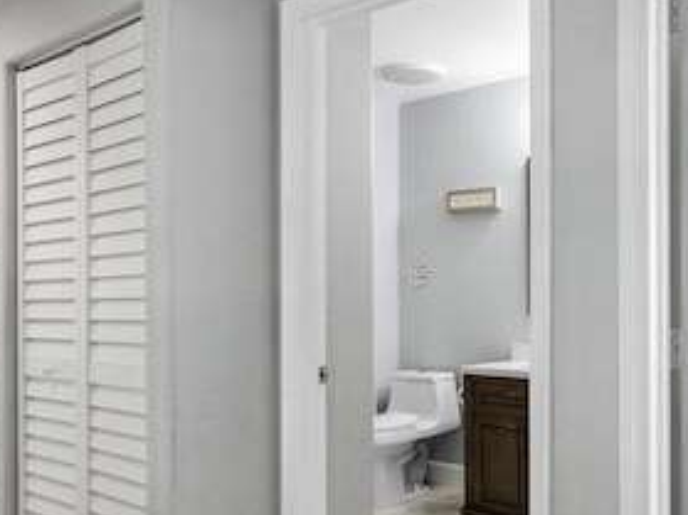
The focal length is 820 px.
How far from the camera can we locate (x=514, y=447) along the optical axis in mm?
3955

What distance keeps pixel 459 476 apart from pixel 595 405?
3.22m

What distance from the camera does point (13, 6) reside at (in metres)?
3.06

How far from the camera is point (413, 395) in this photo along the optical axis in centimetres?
477

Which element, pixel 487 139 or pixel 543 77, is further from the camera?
pixel 487 139

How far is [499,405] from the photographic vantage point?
404 cm

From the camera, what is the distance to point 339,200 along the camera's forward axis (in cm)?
281

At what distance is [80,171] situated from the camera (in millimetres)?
2746

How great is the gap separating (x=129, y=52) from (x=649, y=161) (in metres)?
1.62

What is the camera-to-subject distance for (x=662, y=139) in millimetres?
1733

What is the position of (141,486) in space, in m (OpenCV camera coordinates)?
(-0.59, 0.68, 2.42)

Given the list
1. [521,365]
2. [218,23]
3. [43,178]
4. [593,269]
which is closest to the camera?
[593,269]

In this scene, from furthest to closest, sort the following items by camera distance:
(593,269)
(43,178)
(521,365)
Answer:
1. (521,365)
2. (43,178)
3. (593,269)

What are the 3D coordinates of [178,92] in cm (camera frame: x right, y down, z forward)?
(-46, -46, 235)

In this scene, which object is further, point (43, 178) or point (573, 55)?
point (43, 178)

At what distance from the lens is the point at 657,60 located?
173cm

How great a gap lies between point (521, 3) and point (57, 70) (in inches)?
74.8

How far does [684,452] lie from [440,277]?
332cm

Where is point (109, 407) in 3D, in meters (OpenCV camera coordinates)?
(-0.72, 0.47, 2.57)

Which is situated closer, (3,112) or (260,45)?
(260,45)

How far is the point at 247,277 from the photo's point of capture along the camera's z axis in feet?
8.20

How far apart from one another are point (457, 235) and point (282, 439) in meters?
2.74

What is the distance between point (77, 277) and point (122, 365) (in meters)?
0.39
